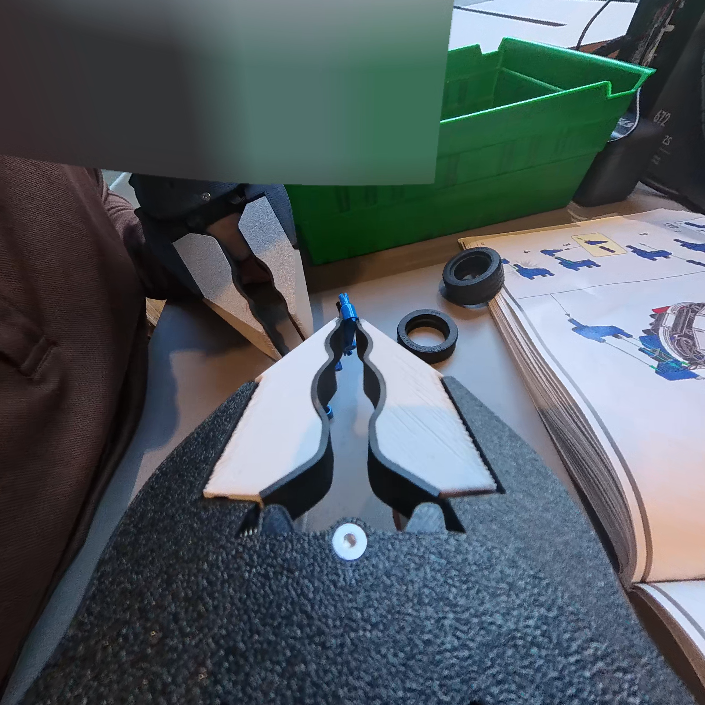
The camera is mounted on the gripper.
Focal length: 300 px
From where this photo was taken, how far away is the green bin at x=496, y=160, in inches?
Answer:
Roughly 9.6 in
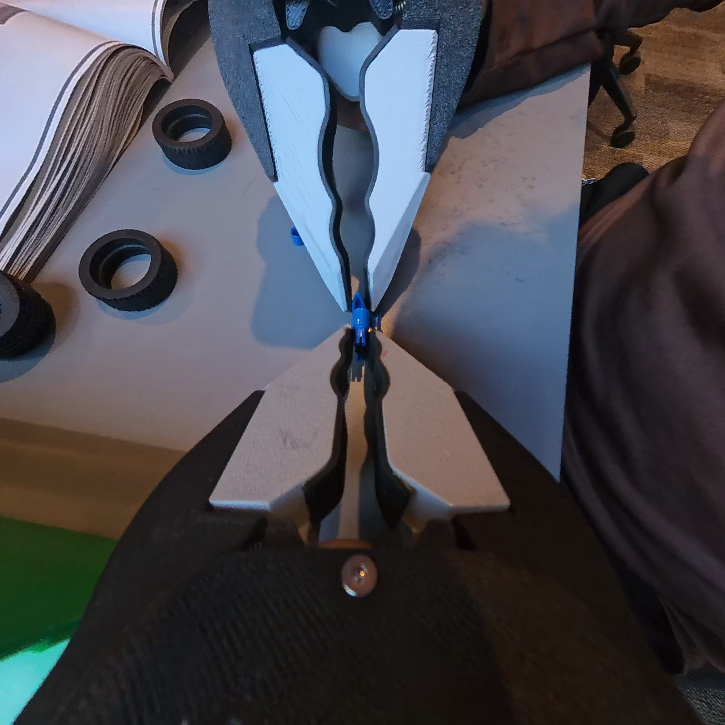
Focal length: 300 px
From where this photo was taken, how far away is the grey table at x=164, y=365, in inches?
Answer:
Roughly 6.1 in
